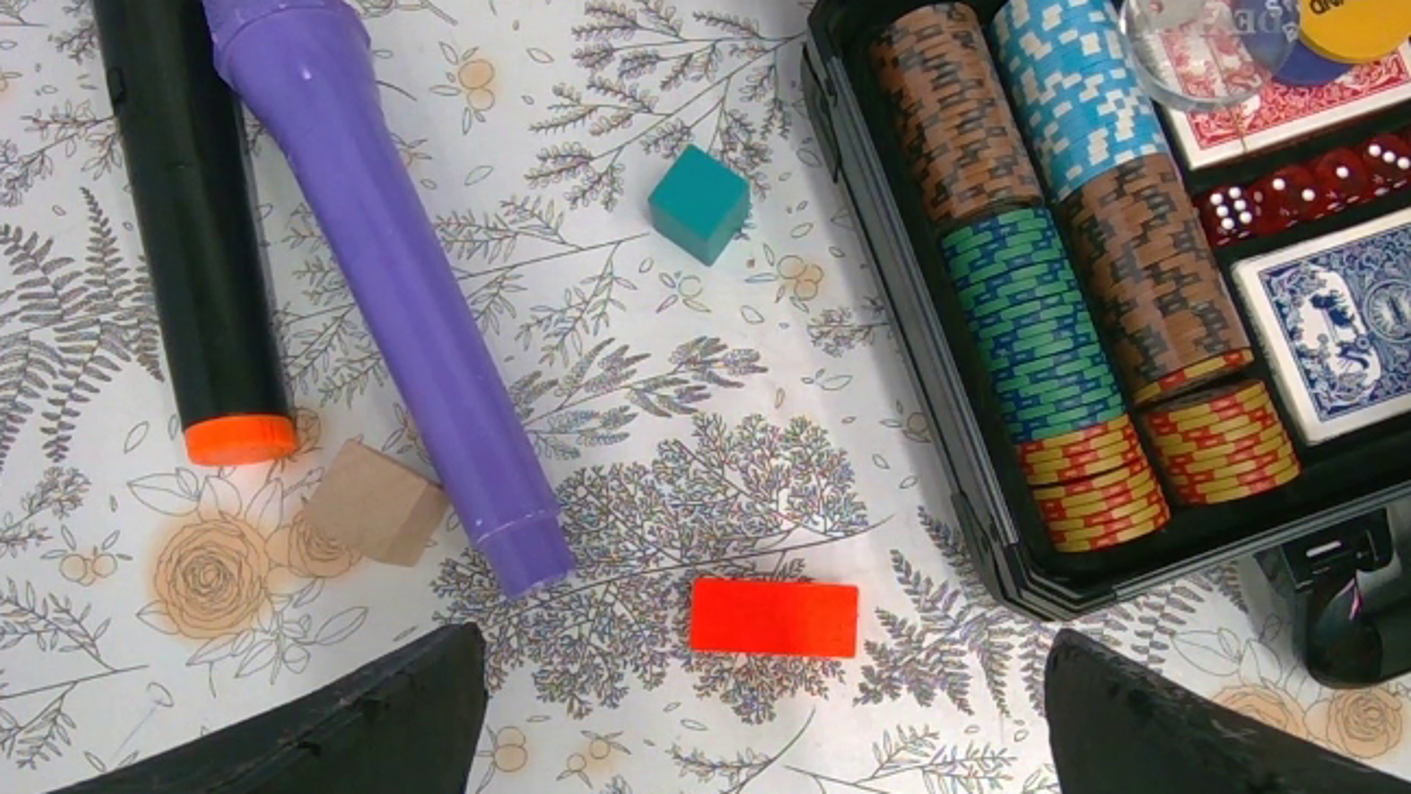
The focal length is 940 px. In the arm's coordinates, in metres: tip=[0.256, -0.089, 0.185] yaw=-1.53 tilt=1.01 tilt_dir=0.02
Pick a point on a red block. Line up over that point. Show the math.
Red block: at (775, 616)
Spot straight below the gripper: (750, 648)
Gap right in the picture ≈ 0.008 m
Gap up in the picture ≈ 0.011 m
Picture right, in the arm's axes = (cos(yaw), sin(yaw)) = (cos(-1.53), sin(-1.53)) = (0.041, -0.999)
Picture up, in the arm's axes = (-sin(yaw), cos(yaw)) = (0.999, 0.041)
Move = gap right · picture right + gap up · picture up = 0.008 · (0.041, -0.999) + 0.011 · (0.999, 0.041) = (0.011, -0.008) m
New position = tip + move = (0.256, -0.089) + (0.011, -0.008) = (0.267, -0.097) m
Length of the move = √(0.011² + (-0.008)²) = 0.014 m
Lined up to begin with (within 0.02 m)? 0.014 < 0.02, so yes
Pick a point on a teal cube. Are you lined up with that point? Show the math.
Teal cube: at (698, 201)
Spot straight below the gripper: (750, 648)
Gap right in the picture ≈ -0.017 m
Gap up in the picture ≈ 0.148 m
Picture right, in the arm's axes = (cos(yaw), sin(yaw)) = (cos(-1.53), sin(-1.53)) = (0.041, -0.999)
Picture up, in the arm's axes = (-sin(yaw), cos(yaw)) = (0.999, 0.041)
Move = gap right · picture right + gap up · picture up = -0.017 · (0.041, -0.999) + 0.148 · (0.999, 0.041) = (0.147, 0.023) m
New position = tip + move = (0.256, -0.089) + (0.147, 0.023) = (0.403, -0.066) m
Length of the move = √(0.147² + 0.023²) = 0.149 m
Lined up (within 0.02 m)? 0.149 ≥ 0.02, so no
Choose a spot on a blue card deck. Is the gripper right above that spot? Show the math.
Blue card deck: at (1396, 315)
Spot straight below the gripper: (750, 648)
Gap right in the picture ≈ 0.217 m
Gap up in the picture ≈ 0.110 m
Picture right, in the arm's axes = (cos(yaw), sin(yaw)) = (cos(-1.53), sin(-1.53)) = (0.041, -0.999)
Picture up, in the arm's axes = (-sin(yaw), cos(yaw)) = (0.999, 0.041)
Move = gap right · picture right + gap up · picture up = 0.217 · (0.041, -0.999) + 0.110 · (0.999, 0.041) = (0.119, -0.212) m
New position = tip + move = (0.256, -0.089) + (0.119, -0.212) = (0.375, -0.301) m
Length of the move = √(0.119² + (-0.212)²) = 0.243 m
Lined up (within 0.02 m)? 0.243 ≥ 0.02, so no
